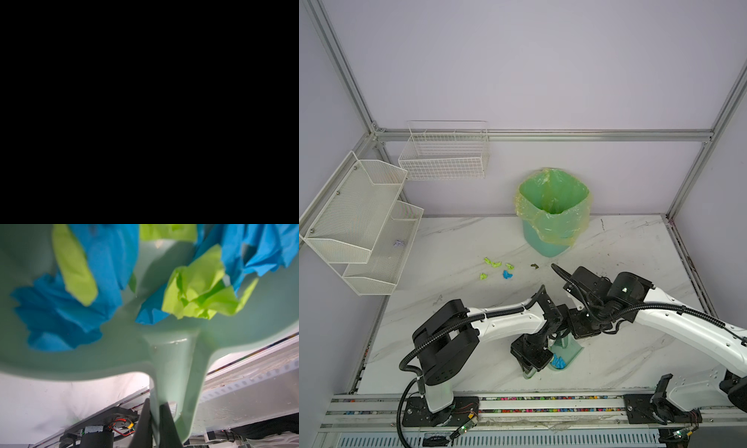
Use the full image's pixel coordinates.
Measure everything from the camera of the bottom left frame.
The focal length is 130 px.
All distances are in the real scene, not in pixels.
The direct distance between point <212, 401> and point <262, 413> works out to 252mm.
Looking through the camera, point <85, 429> is about 236mm away.
The estimated depth of point <262, 413> from the camera is 348mm.
A straight line from point <122, 411> to point <273, 245> would be 255mm long.
From the lens, point <278, 429> is about 643mm away.
Point <273, 245> appears at a camera distance of 53mm.
In this image, the depth of point <122, 411> is roughly 224mm.
The photo places point <296, 255> at a depth of 59mm.
